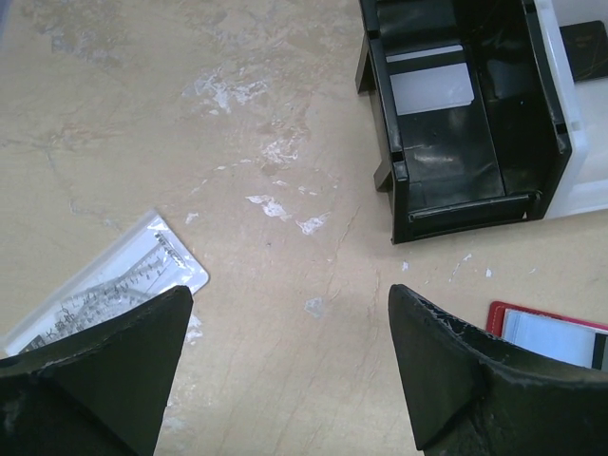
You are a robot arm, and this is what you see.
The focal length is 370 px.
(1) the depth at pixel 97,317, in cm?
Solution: About 31.7 cm
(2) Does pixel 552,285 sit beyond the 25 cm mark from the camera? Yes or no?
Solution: Yes
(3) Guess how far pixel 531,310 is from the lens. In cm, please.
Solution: About 30.9 cm
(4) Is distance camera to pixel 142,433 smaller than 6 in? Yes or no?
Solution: Yes
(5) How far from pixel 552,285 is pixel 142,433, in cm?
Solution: About 32.9 cm
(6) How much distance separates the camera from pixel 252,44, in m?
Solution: About 0.343 m
